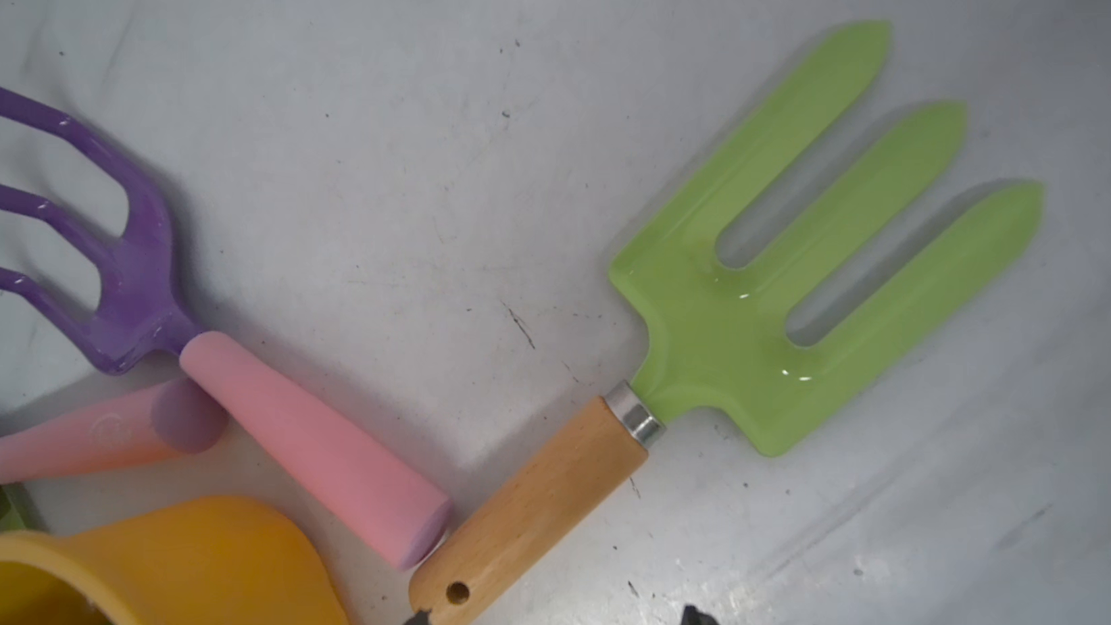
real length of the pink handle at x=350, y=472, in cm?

About 10.6 centimeters, I think.

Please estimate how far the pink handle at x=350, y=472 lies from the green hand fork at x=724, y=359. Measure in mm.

Estimated: 115 millimeters.

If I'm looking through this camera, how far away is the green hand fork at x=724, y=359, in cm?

Looks like 12.6 centimeters.

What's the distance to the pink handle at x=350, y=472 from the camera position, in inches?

Roughly 5.5 inches.

